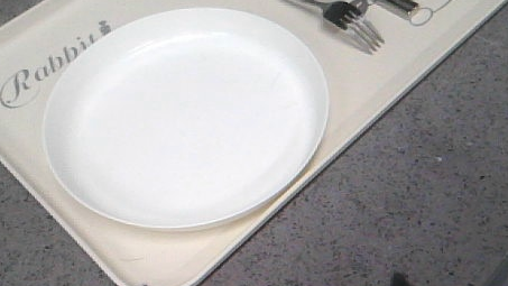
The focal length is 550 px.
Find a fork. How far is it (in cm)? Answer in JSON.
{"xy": [342, 14], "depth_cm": 39.7}
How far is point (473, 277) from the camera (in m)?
0.30
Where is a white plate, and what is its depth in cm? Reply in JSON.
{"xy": [187, 117], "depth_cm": 37.2}
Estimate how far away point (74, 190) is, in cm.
33.2
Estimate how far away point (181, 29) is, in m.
0.40
